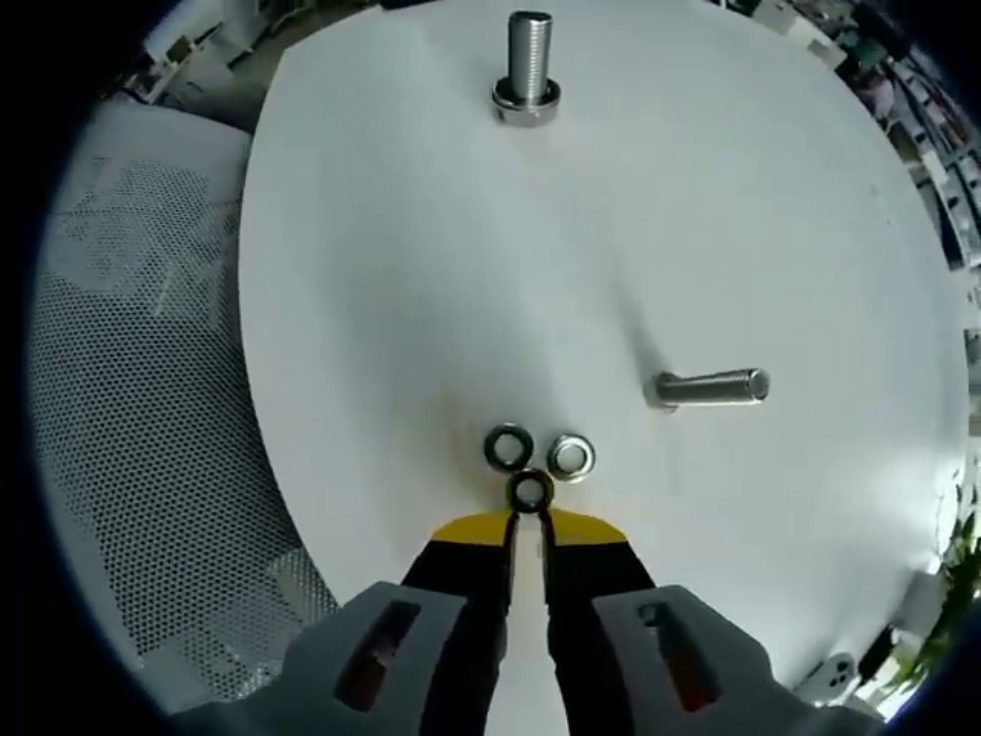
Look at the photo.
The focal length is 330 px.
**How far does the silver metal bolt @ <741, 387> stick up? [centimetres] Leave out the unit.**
6.0

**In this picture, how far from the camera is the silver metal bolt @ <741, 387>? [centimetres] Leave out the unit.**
6.9

